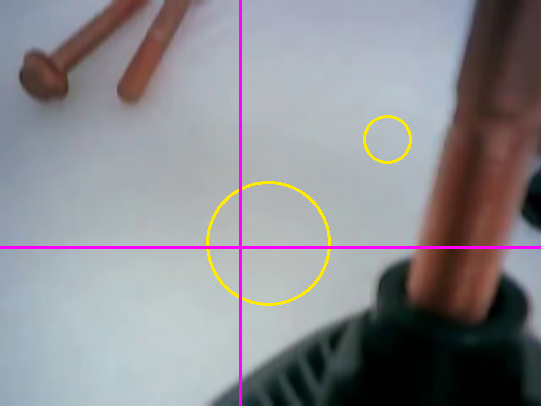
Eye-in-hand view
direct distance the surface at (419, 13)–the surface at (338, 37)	2in.
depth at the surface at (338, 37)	8in.
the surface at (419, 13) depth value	8in.
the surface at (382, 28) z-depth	8in.
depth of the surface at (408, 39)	8in.
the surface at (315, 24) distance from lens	8in.
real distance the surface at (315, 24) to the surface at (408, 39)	2in.
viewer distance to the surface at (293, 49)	8in.
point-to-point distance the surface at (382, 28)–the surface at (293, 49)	2in.
